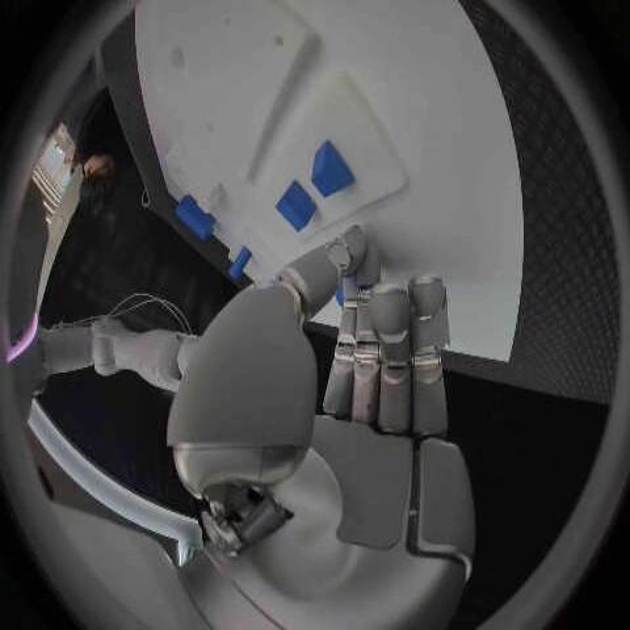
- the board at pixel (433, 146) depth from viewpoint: 2.1 inches.
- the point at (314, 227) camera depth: 5.2 inches.
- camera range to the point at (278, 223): 6.3 inches.
